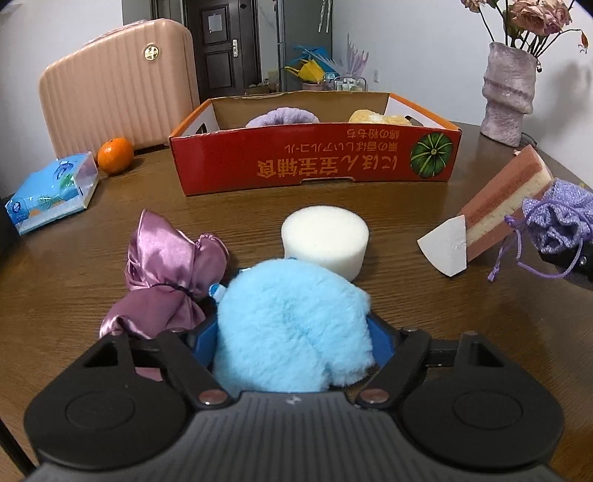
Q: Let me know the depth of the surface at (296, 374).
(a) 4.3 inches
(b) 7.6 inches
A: a
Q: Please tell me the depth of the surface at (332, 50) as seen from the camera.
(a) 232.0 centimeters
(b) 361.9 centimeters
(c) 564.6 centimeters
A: a
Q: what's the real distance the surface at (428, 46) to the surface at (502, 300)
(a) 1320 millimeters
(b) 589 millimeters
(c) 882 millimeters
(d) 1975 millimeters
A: a
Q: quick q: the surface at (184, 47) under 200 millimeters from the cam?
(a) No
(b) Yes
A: a
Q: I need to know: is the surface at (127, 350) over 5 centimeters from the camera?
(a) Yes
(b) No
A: a
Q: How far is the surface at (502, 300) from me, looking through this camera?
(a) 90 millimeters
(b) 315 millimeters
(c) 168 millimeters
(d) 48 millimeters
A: c
